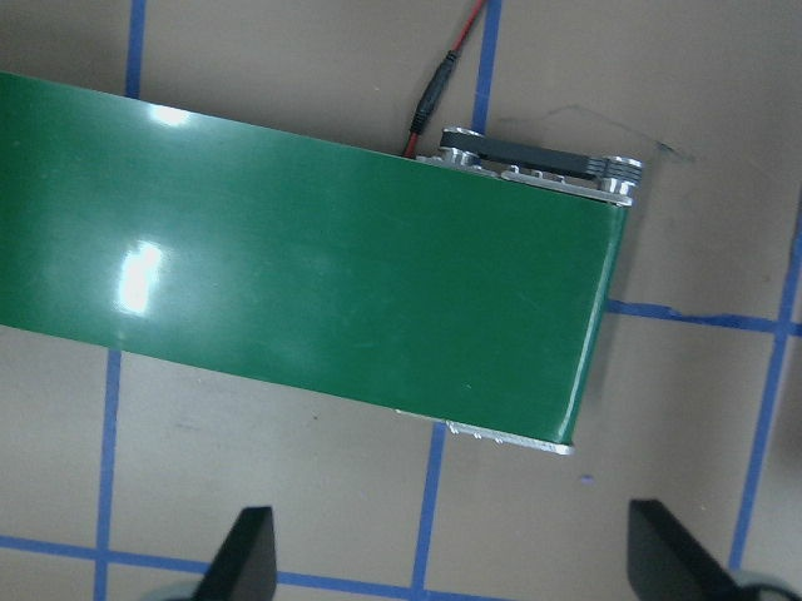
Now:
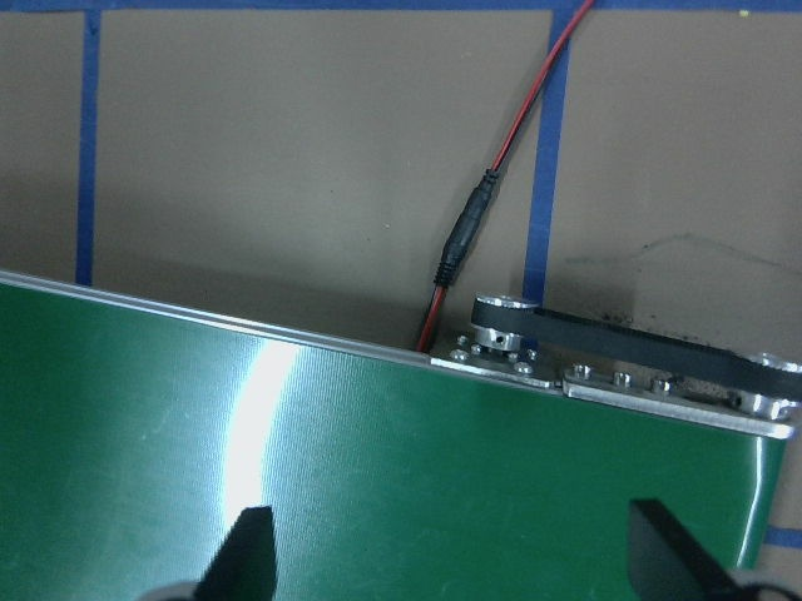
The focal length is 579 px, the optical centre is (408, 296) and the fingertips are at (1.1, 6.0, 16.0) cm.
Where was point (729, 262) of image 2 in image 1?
[600, 125]
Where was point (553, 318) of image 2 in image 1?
[495, 139]
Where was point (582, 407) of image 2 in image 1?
[512, 186]
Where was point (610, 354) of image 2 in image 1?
[530, 159]
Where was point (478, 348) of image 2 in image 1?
[445, 159]
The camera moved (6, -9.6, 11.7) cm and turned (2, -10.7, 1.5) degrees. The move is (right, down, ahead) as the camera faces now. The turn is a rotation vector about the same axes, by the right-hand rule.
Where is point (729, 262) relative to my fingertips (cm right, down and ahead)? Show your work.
In image 1: (600, 125)
Lens distortion: small
Without the rotation = (600, 125) rotated by (-2, 10.7, -1.5) degrees = (722, 127)
Disparity in y = 127 - 262 = -135 px
Pixels from centre = 127 - 296 = -169 px
Depth = (focal length * move down - pixels from centre * move ahead) / disparity = (579 * (-9.6) - (-169) * 11.7) / (-135) = (-5558.4 - (-1977.3)) / (-135) = -3581.1 / (-135) = 26.5 cm
Right of the camera = (x - centre x) * depth / focal length = (729 - 408) * 26.5 / 579 = 14.7 cm
Down from the camera = (y - centre y) * depth / focal length = (262 - 296) * 26.5 / 579 = -1.6 cm
Offset = (right, down, depth) - fingertips = (14.7, -1.6, 26.5) - (1.1, 6.0, 16.0) = (13.6, -7.6, 10.5) cm
Between the fingers? no
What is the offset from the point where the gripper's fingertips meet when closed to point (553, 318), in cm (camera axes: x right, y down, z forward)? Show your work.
In image 1: (495, 139)
Lens distortion: small
Without the rotation = (495, 139) rotated by (-2, 10.7, -1.5) degrees = (605, 150)
Disparity in y = 150 - 318 = -168 px
Pixels from centre = 150 - 296 = -146 px
Depth = (focal length * move down - pixels from centre * move ahead) / disparity = (579 * (-9.6) - (-146) * 11.7) / (-168) = (-5558.4 - (-1708.2)) / (-168) = -3850.2 / (-168) = 22.9 cm
Right of the camera = (x - centre x) * depth / focal length = (553 - 408) * 22.9 / 579 = 5.7 cm
Down from the camera = (y - centre y) * depth / focal length = (318 - 296) * 22.9 / 579 = 0.9 cm
Offset = (right, down, depth) - fingertips = (5.7, 0.9, 22.9) - (1.1, 6.0, 16.0) = (4.6, -5.1, 6.9) cm
Between the fingers? no
